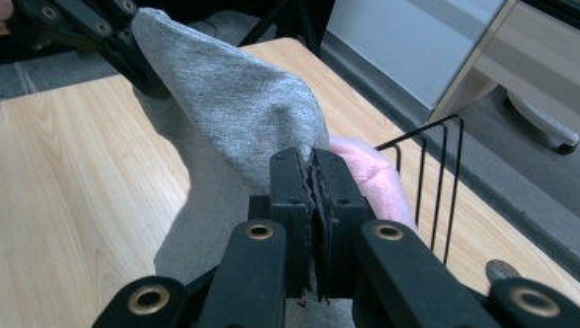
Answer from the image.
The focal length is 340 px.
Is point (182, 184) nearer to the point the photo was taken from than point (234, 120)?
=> no
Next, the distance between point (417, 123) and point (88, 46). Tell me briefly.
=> About 155.6cm apart.
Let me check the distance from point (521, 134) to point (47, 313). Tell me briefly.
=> Just about 191.2cm.
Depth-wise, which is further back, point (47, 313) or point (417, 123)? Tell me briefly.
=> Point (417, 123) lies farther out.
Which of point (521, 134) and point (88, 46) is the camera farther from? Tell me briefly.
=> point (521, 134)
